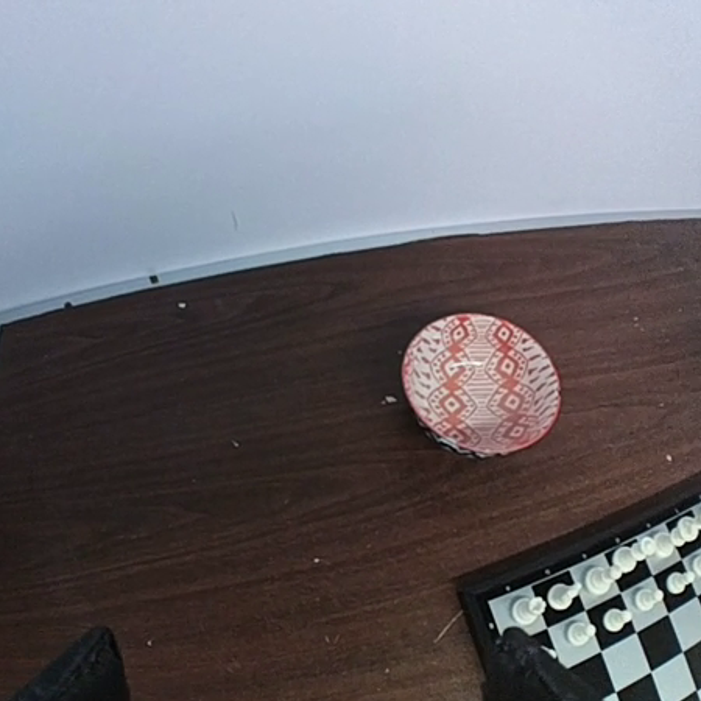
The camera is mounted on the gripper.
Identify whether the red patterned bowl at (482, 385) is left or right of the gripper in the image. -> right
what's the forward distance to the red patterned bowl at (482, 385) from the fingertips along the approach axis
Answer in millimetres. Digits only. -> 308
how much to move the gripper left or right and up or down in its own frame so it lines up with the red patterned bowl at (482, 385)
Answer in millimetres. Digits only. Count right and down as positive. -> (141, 77)
